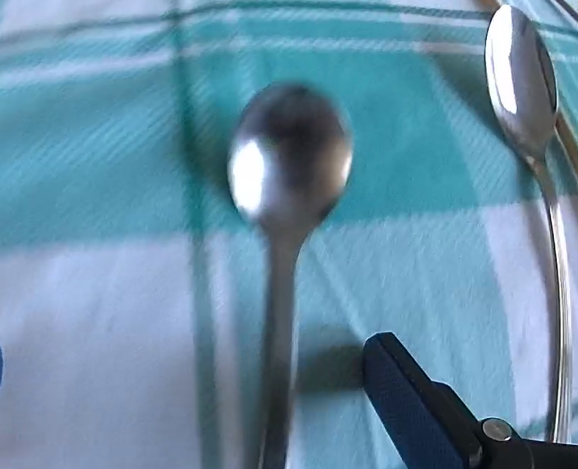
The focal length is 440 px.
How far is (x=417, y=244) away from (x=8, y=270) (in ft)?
0.417

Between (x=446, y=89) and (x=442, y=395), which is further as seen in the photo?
(x=446, y=89)

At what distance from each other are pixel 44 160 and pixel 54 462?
95mm

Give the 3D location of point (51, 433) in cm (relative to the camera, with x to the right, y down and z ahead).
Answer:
(-6.1, 5.6, 9.8)

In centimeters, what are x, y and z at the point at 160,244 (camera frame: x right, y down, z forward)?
(-3.7, 0.3, 12.2)

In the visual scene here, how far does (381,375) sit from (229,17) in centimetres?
13.9

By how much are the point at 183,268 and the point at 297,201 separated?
1.49 inches

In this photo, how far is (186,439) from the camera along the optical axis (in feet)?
0.344

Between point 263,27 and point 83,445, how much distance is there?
15.8 centimetres

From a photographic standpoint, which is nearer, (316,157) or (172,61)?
(316,157)

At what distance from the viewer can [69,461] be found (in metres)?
0.096

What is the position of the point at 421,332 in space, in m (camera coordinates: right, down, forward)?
(0.041, 0.029, 0.126)

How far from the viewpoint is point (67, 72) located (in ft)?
0.454

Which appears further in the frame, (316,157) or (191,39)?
(191,39)

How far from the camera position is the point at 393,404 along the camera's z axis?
0.327 ft

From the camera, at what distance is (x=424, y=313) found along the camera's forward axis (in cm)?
12.8

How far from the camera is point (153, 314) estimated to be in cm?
11.5

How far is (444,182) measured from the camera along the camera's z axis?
146 millimetres

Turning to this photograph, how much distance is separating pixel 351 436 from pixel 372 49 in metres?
0.138

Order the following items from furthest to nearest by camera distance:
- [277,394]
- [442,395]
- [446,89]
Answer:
[446,89] → [277,394] → [442,395]

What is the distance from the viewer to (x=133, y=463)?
0.100 metres

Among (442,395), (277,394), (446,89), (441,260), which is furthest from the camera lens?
(446,89)

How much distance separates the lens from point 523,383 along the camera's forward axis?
0.125 meters
